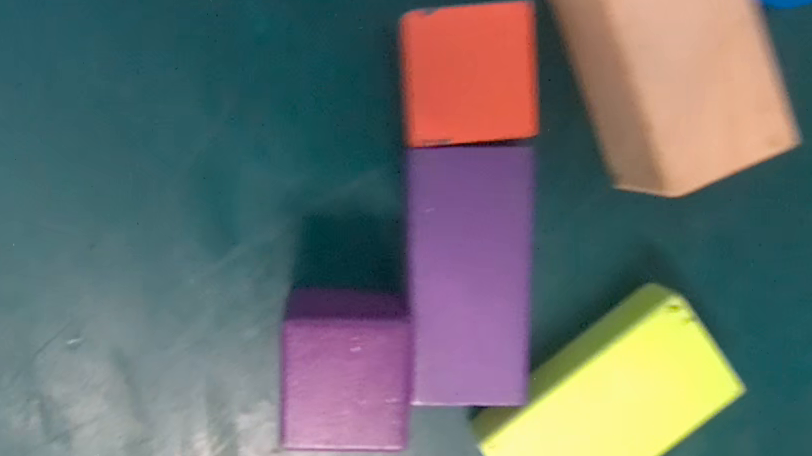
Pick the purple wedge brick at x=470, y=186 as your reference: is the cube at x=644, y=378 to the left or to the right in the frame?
right

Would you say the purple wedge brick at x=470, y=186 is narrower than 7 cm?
yes

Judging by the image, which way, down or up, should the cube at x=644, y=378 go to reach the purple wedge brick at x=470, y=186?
up

